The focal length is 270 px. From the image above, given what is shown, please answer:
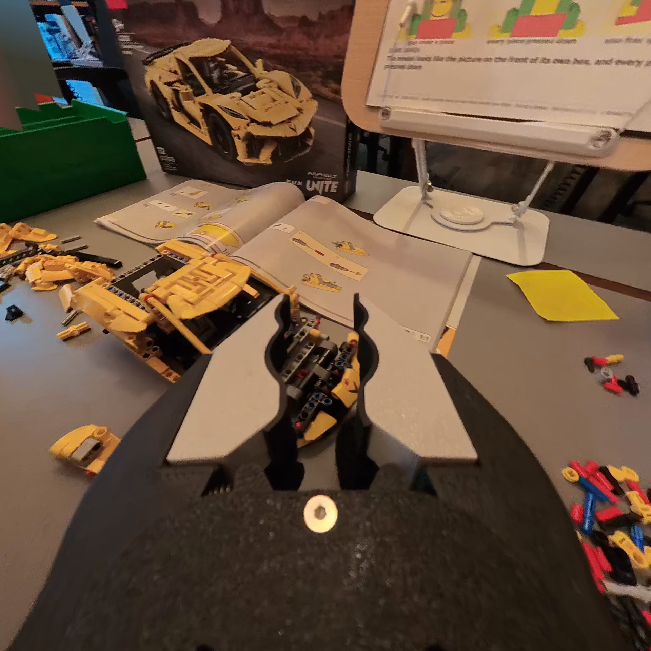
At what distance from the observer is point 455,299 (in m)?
0.295

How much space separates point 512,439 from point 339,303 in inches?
9.08

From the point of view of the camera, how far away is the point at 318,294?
0.968ft

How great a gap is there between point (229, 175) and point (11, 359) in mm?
406

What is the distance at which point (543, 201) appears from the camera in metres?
1.738

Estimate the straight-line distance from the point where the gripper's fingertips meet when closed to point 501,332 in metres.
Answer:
0.205

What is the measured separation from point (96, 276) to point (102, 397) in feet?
0.530

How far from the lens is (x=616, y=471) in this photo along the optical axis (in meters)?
0.177

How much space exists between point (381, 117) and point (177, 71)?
34.4cm

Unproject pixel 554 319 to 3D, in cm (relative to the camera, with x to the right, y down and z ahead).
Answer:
(22.7, -0.6, 27.1)

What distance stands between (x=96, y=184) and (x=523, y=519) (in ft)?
2.196

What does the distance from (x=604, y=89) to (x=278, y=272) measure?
0.316 meters

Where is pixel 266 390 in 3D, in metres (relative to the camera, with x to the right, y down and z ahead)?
(-0.017, 0.019, 0.080)

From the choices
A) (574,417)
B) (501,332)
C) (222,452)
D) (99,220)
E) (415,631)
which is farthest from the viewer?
(99,220)

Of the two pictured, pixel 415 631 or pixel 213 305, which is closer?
pixel 415 631

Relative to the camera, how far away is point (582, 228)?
0.392 meters

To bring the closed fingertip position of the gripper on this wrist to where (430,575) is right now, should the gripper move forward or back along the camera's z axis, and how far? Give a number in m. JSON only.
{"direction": "back", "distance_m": 0.110}

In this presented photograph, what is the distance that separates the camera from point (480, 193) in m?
2.069

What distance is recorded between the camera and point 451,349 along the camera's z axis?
25.0 centimetres

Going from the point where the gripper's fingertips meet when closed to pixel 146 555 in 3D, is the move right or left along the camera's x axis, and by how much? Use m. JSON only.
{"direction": "left", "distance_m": 0.028}

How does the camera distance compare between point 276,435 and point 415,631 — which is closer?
point 415,631

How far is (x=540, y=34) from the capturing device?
230 millimetres

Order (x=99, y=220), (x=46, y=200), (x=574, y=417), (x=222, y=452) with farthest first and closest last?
(x=46, y=200) → (x=99, y=220) → (x=574, y=417) → (x=222, y=452)

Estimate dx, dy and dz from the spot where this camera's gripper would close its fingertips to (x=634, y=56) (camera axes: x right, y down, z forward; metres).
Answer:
(0.236, -0.190, 0.056)

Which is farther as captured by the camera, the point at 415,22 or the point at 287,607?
the point at 415,22

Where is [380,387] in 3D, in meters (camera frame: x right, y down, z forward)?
(0.016, 0.018, 0.081)

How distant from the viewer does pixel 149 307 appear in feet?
0.675
